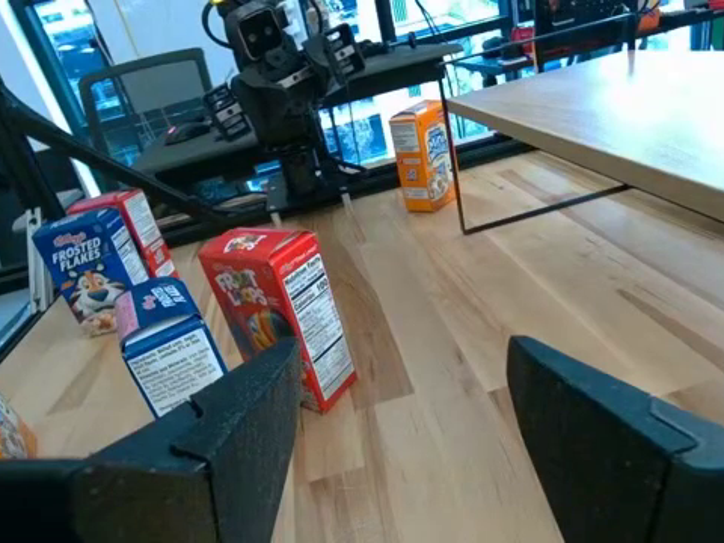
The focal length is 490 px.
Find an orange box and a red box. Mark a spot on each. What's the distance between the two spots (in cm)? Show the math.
Orange box: at (420, 136), depth ~ 58.1 cm
Red box: at (261, 264), depth ~ 29.0 cm
Gap in the image plane ~ 20.2 cm
Depth gap = 58.1 - 29.0 = 29.1 cm
Total distance = sqrt(gap in the image plane**2 + depth gap**2) = sqrt(20.2**2 + 29.1**2) = 35.4 cm
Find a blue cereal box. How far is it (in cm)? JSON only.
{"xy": [175, 364], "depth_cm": 23.7}
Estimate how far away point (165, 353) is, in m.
0.23
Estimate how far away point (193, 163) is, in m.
1.06
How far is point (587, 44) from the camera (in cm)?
227.9
